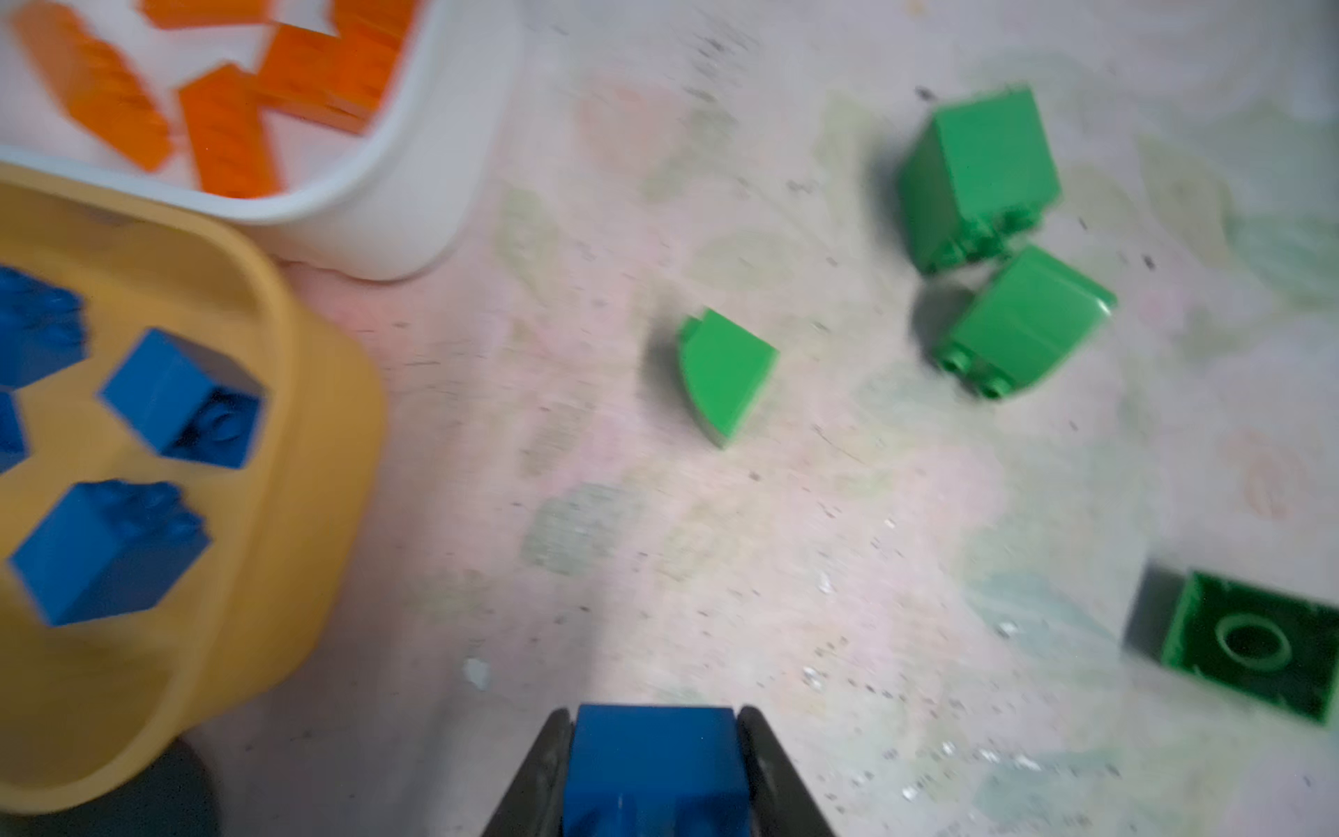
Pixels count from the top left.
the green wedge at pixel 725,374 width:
0.030 meters
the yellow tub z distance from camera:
0.151 meters
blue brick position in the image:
655,783
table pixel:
651,566
